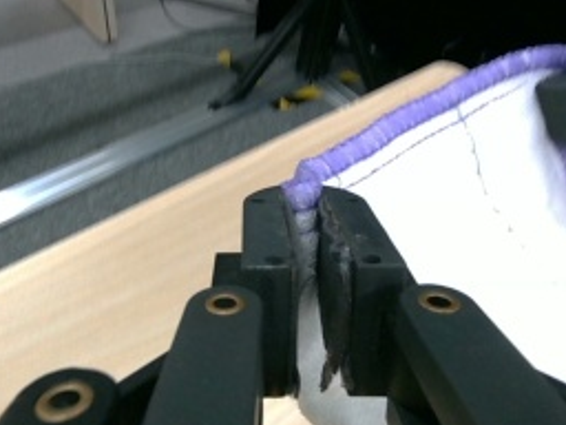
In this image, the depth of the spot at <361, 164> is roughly 12 cm.
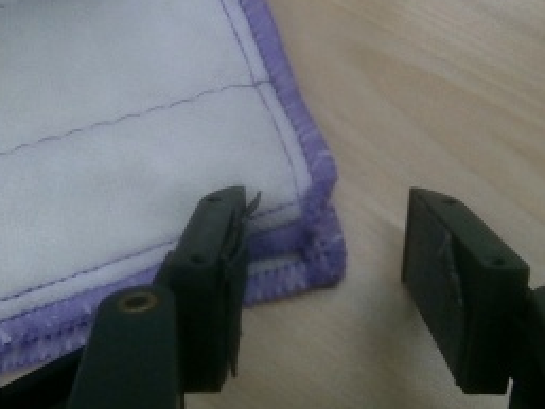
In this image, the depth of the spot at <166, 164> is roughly 12 cm.
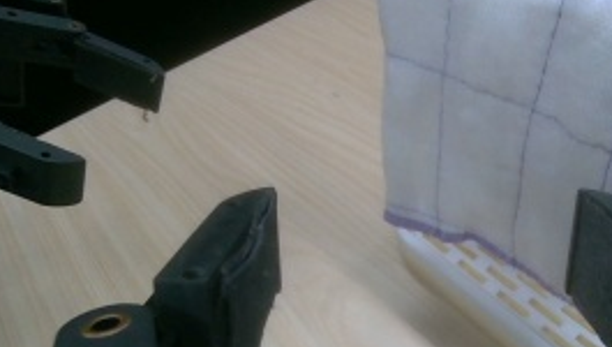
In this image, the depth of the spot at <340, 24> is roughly 58 cm.
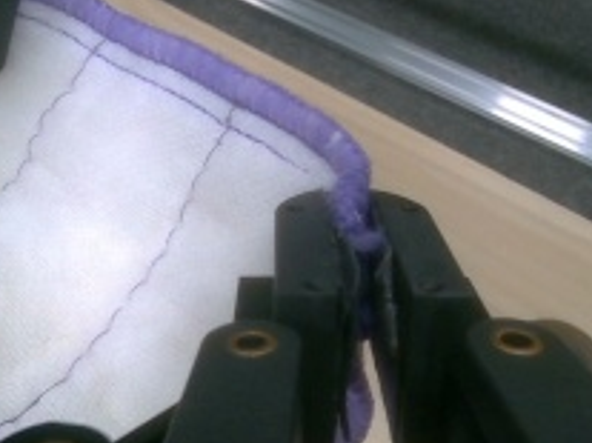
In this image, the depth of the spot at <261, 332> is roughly 7 cm.
